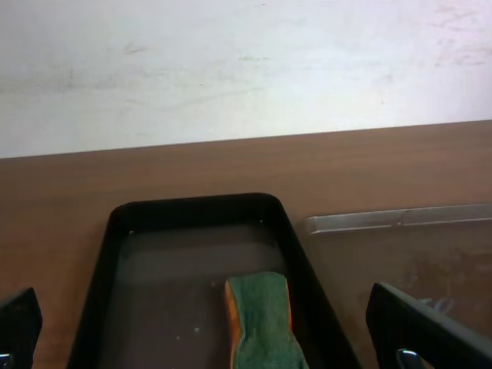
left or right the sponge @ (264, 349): Right.
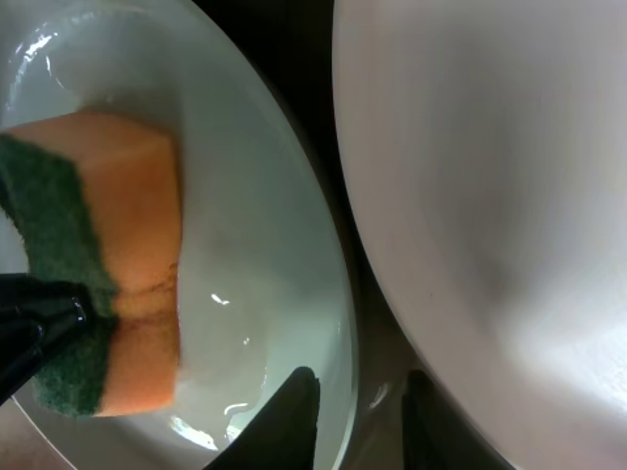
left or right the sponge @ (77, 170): Left.
